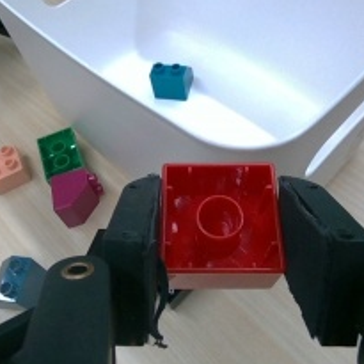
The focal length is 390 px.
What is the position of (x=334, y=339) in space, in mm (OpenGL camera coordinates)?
(31, -32, -77)

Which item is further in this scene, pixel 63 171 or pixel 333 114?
pixel 63 171

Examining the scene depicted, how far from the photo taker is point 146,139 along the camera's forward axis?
0.21 m

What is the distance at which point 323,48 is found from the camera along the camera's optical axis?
0.30 meters

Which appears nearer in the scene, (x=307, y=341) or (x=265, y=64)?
(x=307, y=341)

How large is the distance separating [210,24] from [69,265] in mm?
356

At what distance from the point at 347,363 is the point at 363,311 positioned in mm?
200

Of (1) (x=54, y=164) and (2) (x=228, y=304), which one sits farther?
(1) (x=54, y=164)

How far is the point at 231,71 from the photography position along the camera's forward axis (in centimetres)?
37.6

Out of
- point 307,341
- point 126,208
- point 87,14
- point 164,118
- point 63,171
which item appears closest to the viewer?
point 126,208

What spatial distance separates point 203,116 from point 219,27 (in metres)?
0.09

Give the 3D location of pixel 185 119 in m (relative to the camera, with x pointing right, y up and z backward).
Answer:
(0.003, 0.057, -0.352)

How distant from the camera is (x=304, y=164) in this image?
186mm

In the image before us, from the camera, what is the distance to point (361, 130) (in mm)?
256

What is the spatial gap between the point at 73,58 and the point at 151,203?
0.13 meters

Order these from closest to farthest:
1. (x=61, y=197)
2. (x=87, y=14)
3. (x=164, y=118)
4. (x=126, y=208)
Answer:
1. (x=126, y=208)
2. (x=164, y=118)
3. (x=61, y=197)
4. (x=87, y=14)

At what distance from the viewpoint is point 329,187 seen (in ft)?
1.00

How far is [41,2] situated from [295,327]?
31.1 cm

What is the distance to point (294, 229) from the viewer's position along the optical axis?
0.290ft

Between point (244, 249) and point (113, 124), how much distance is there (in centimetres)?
15.9

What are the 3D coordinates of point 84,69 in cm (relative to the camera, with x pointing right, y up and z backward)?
(-4.9, 5.6, -19.5)

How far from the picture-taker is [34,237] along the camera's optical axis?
1.022 feet

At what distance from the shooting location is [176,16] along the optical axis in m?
0.40
